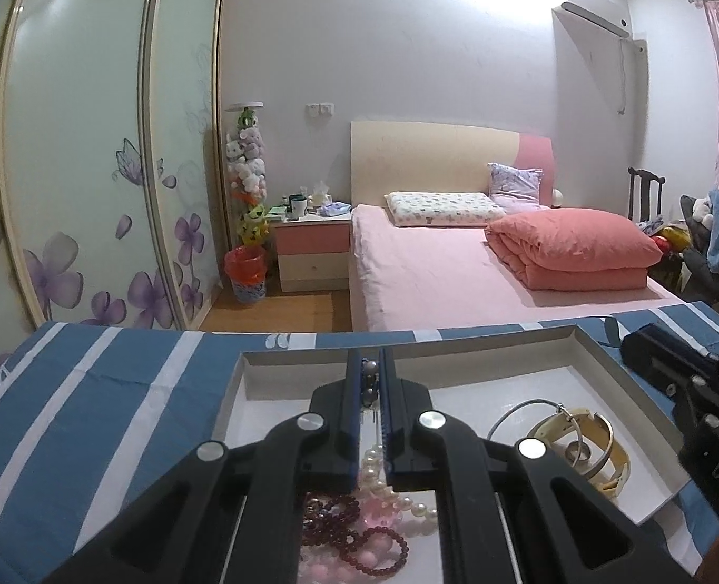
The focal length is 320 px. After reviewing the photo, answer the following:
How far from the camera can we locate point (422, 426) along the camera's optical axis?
0.076 meters

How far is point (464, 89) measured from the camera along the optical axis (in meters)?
1.778

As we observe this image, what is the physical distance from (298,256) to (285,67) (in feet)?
4.093

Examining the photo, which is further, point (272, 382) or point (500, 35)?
point (500, 35)

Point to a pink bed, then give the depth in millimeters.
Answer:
(476,273), 1202 millimeters

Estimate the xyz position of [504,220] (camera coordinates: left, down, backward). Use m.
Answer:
(-0.641, -0.311, -1.303)

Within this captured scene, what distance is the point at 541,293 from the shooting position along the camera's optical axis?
3.470 ft

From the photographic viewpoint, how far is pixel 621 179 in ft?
6.698

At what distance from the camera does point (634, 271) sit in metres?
0.982

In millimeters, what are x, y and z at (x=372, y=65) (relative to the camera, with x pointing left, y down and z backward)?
(-73, -1448, -1699)

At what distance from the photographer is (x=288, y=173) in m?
1.993

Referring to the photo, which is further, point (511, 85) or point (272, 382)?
point (511, 85)

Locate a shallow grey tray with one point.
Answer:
[603, 363]

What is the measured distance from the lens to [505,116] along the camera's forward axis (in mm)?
1856

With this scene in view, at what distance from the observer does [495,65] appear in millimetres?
1690

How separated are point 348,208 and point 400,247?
645 millimetres

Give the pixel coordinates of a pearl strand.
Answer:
[419, 510]

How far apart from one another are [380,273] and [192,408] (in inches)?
39.53

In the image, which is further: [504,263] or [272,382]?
[504,263]

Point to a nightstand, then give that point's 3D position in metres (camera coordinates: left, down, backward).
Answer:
(313, 252), at (0.268, -0.230, -1.872)

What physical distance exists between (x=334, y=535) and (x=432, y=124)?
214.5 cm
